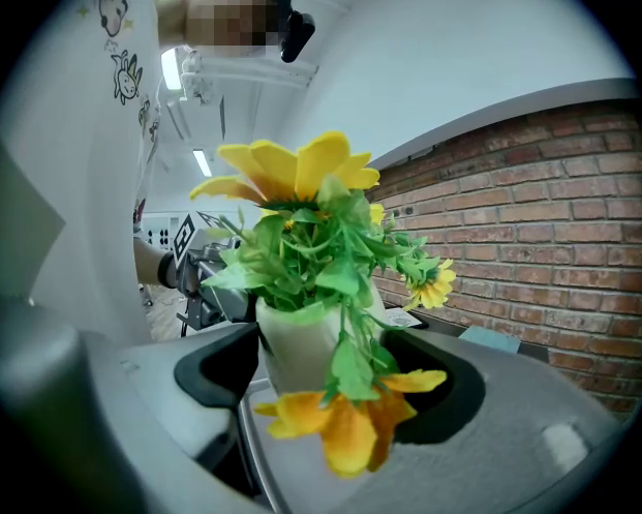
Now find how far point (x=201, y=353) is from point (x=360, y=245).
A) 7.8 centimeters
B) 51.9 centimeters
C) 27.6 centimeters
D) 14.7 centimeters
A) 7.8 centimeters
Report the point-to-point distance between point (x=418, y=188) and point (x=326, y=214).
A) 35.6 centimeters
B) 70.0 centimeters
B) 70.0 centimeters
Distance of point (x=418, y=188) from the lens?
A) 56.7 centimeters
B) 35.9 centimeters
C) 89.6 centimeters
A) 56.7 centimeters
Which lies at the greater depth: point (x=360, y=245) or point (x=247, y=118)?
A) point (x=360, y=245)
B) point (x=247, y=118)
B) point (x=247, y=118)
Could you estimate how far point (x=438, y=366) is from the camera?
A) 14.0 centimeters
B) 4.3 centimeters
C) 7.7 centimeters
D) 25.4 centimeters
B) 4.3 centimeters
